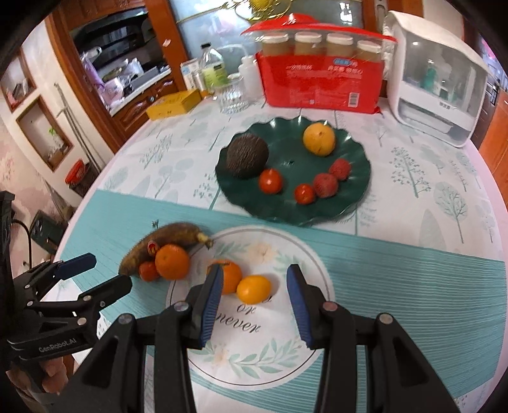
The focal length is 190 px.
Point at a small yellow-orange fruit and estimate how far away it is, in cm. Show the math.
Pixel: (253, 288)
Edge pixels: (236, 290), (271, 290)
Size in pixels = 271 - 236 = 35 px
Actual size ≈ 3.6 cm
Depth = focal length · actual size / size in pixels = 190 · 3.6 / 35 = 19.5 cm
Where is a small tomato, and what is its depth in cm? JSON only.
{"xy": [148, 271], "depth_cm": 22.5}
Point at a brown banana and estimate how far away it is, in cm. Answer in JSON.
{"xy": [161, 242], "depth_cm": 23.5}
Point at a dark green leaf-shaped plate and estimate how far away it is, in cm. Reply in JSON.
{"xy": [286, 165], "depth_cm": 29.9}
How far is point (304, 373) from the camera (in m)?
0.151
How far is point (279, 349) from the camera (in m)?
0.172
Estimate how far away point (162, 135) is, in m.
0.464
